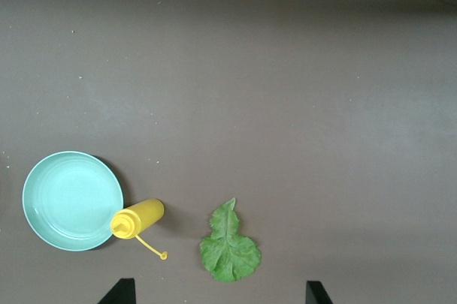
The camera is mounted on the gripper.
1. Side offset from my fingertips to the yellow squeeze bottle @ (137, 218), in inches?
Left: 5.9 in.
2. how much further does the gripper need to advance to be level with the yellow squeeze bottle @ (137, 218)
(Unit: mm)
288 mm.
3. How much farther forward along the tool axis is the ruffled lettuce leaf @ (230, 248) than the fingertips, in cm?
40.9 cm.
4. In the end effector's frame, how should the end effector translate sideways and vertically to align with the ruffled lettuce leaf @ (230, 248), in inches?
Left: 0.4 in, then down: 4.8 in.
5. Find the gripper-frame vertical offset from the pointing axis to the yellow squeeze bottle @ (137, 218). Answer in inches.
Down: 1.3 in.
